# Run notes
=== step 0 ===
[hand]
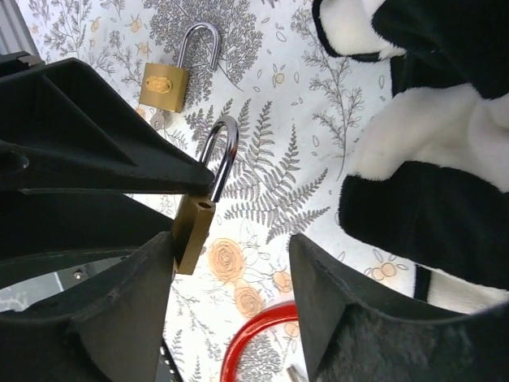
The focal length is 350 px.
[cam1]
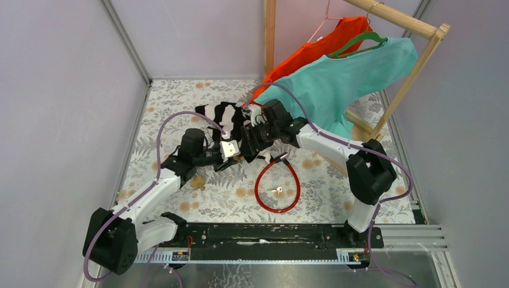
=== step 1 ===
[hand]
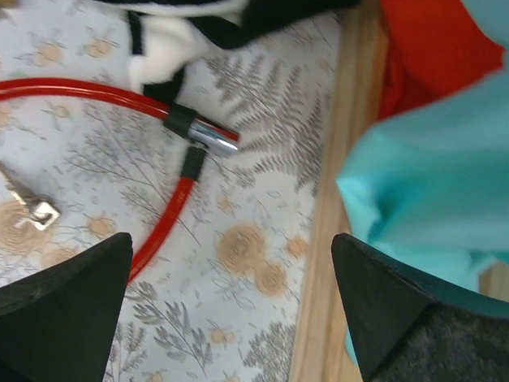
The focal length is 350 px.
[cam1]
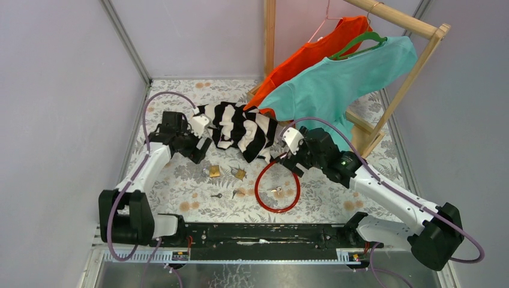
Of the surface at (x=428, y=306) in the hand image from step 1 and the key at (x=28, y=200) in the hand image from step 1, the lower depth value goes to the surface at (x=428, y=306) in the hand image from step 1.
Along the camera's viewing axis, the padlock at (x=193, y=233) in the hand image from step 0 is fourteen centimetres out.
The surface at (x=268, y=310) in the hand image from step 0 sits twenty-eight centimetres from the camera.
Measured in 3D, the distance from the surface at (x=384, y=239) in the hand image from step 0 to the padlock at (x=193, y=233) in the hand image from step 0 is twelve centimetres.
